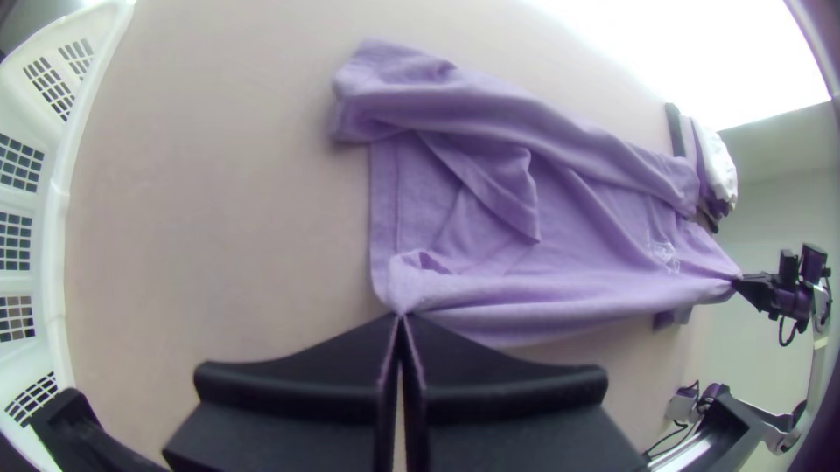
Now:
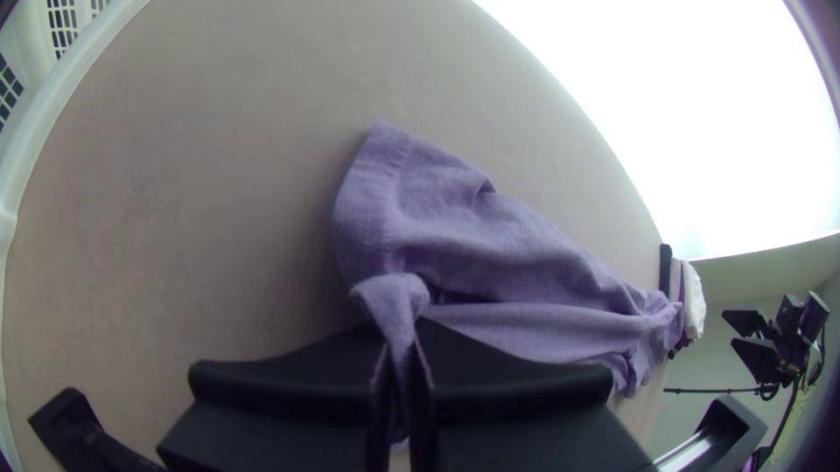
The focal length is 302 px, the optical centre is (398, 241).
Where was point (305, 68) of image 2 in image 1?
[214, 44]
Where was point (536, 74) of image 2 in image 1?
out of view
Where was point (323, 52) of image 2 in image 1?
[223, 30]
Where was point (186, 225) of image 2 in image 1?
[162, 150]
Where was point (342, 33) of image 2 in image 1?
[235, 13]
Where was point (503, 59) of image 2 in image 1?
out of view
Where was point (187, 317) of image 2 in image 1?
[166, 197]
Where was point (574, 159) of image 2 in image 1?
[487, 22]
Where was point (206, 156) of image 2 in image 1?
[167, 112]
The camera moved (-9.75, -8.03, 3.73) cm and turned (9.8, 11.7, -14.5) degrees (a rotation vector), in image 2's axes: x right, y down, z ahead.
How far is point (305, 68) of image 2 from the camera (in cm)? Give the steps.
Match in image 1: (214, 44)
Lens distortion: too large to triangulate
Estimated depth ≈ 13.7 cm
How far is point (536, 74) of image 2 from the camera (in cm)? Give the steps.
Match in image 1: out of view, so can't triangulate
Estimated depth ≈ 26.8 cm
